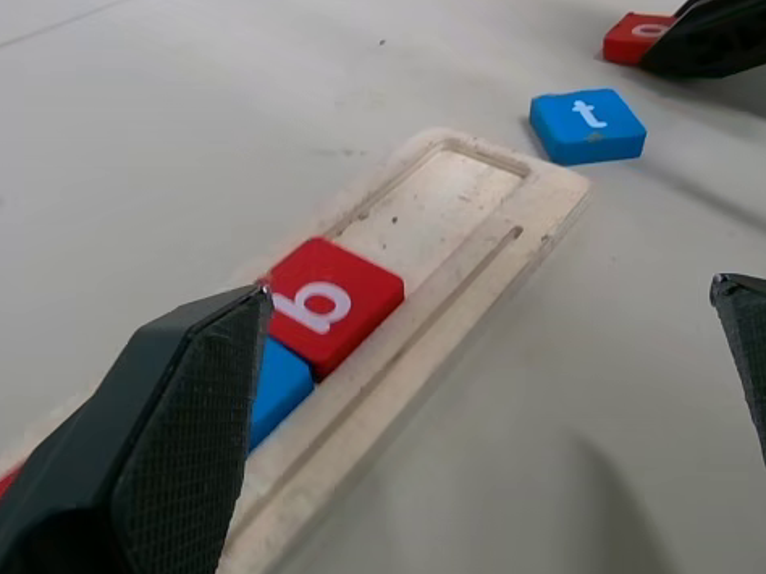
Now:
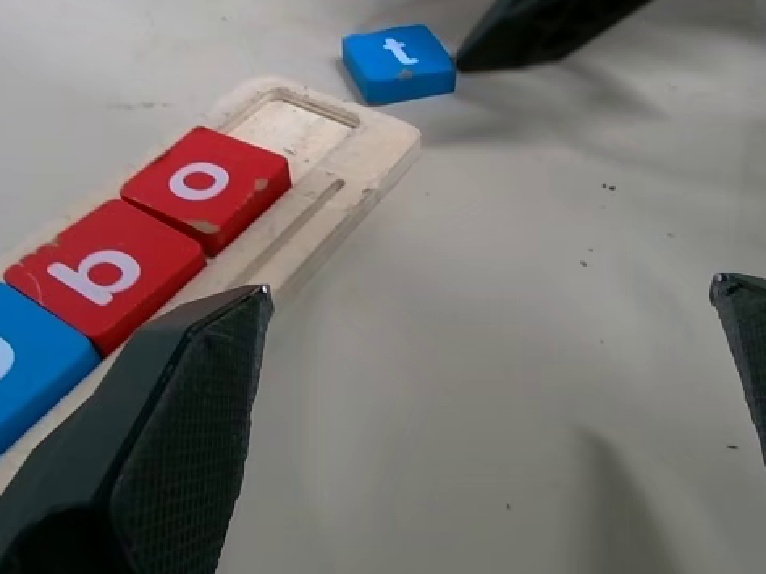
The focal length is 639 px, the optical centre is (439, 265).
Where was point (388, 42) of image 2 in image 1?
[577, 105]
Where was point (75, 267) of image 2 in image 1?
[292, 298]
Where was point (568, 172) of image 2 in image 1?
[762, 244]
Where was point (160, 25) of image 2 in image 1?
[361, 80]
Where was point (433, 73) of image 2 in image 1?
[622, 138]
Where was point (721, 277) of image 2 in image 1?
on the gripper
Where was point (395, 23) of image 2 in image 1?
[579, 85]
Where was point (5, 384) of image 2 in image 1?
hidden
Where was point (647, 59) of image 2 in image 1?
out of view
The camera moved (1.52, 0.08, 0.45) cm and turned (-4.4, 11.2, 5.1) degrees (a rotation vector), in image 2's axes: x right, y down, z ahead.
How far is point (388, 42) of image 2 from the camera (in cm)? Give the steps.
Match in image 1: (577, 105)
Lens distortion: small
With the camera's turn undone = (577, 105) rotated by (4.4, -11.2, -5.1) degrees = (435, 49)
Disparity in x = 435 - 388 = 47 px
Pixels from centre = 435 - 439 = -4 px
Depth = (focal length * move right - pixels from centre * move ahead) / disparity = (639 * 1.52 - (-4) * 0.45) / 47 = (971.28 - (-1.8)) / 47 = 973.08 / 47 = 20.7 cm
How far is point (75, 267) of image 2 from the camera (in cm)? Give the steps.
Match in image 1: (292, 298)
Lens distortion: small
With the camera's turn undone = (292, 298) rotated by (4.4, -11.2, -5.1) degrees = (155, 269)
Disparity in x = 155 - 75 = 80 px
Pixels from centre = 155 - 439 = -284 px
Depth = (focal length * move right - pixels from centre * move ahead) / disparity = (639 * 1.52 - (-284) * 0.45) / 80 = (971.28 - (-127.8)) / 80 = 1099.08 / 80 = 13.7 cm
